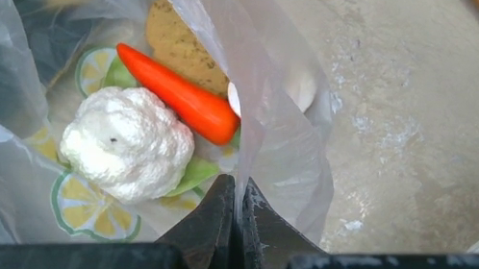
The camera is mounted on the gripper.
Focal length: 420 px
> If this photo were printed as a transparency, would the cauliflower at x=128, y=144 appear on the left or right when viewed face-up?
Left
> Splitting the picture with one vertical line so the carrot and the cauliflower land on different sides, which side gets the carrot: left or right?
Right
